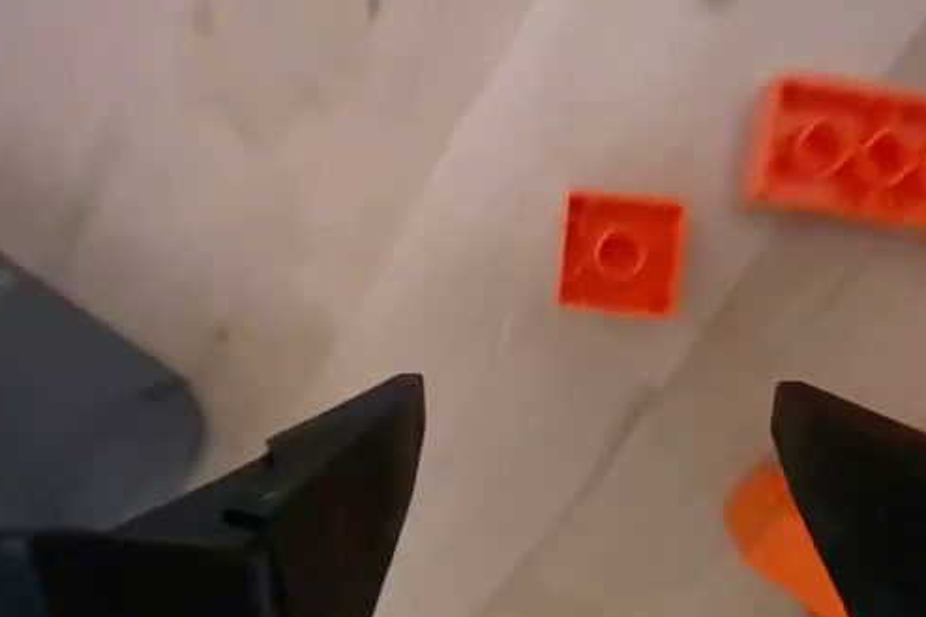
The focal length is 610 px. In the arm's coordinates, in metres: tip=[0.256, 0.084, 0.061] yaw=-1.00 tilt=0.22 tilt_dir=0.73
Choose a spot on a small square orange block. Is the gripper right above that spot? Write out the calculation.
Small square orange block: at (621, 250)
Where the gripper would land: (591, 338)
Gap right in the image ~ 0.007 m
Gap up in the image ~ 0.028 m
Image right, in the arm's axes = (cos(yaw), sin(yaw)) = (cos(-1.00), sin(-1.00)) = (0.540, -0.841)
Image up, in the arm's axes = (-sin(yaw), cos(yaw)) = (0.841, 0.540)
Move = gap right * image right + gap up * image up = 0.007 * (0.540, -0.841) + 0.028 * (0.841, 0.540) = (0.027, 0.009) m
New position = tip + move = (0.256, 0.084) + (0.027, 0.009) = (0.283, 0.093) m
Distance to move = sqrt(0.027**2 + 0.009**2) = 0.028 m
Lined up (within 0.02 m)? 0.028 >= 0.02, so no
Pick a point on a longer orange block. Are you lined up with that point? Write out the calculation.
Longer orange block: at (891, 154)
Where the gripper would land: (591, 338)
Gap right in the image ~ 0.073 m
Gap up in the image ~ 0.051 m
Image right, in the arm's axes = (cos(yaw), sin(yaw)) = (cos(-1.00), sin(-1.00)) = (0.540, -0.841)
Image up, in the arm's axes = (-sin(yaw), cos(yaw)) = (0.841, 0.540)
Move = gap right * image right + gap up * image up = 0.073 * (0.540, -0.841) + 0.051 * (0.841, 0.540) = (0.082, -0.034) m
New position = tip + move = (0.256, 0.084) + (0.082, -0.034) = (0.338, 0.050) m
Distance to move = sqrt(0.082**2 + (-0.034)**2) = 0.089 m
Lined up (within 0.02 m)? 0.089 >= 0.02, so no
